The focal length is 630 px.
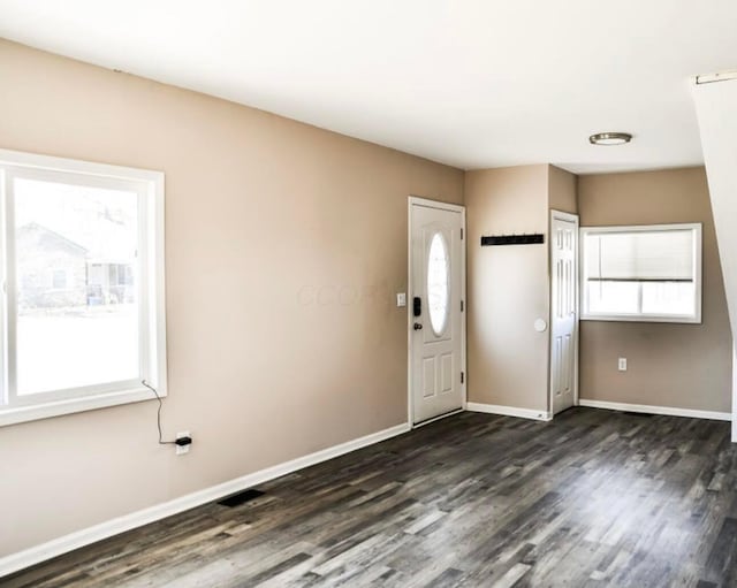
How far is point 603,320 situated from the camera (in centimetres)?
669

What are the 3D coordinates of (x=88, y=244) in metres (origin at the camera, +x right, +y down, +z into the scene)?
(-1.46, -0.26, 3.31)

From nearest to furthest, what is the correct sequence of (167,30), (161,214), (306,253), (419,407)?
(167,30) → (161,214) → (306,253) → (419,407)

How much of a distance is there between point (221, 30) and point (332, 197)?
205 centimetres

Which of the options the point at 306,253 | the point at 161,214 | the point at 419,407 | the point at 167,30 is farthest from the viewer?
the point at 419,407

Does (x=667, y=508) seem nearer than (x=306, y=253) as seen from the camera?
Yes

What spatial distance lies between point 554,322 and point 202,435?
3.76 meters

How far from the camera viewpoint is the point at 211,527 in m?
3.48

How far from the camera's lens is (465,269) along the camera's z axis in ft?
21.5

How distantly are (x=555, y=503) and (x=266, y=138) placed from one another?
9.76ft

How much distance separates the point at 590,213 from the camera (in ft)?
22.2

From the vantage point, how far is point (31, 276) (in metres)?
3.07

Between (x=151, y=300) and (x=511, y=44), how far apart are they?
2.33m

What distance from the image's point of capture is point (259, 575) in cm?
293

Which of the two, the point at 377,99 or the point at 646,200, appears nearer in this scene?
the point at 377,99

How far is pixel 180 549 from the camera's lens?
3205 millimetres

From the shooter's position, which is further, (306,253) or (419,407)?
(419,407)

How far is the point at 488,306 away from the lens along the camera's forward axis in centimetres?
646

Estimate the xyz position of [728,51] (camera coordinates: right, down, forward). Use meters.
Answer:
(1.74, -1.17, 3.06)

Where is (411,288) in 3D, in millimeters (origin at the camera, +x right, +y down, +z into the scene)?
(389, -52, 5711)

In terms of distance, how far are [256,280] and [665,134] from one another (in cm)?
327

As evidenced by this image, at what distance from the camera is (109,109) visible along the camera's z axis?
3342 mm

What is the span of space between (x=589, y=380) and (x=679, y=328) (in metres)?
1.06
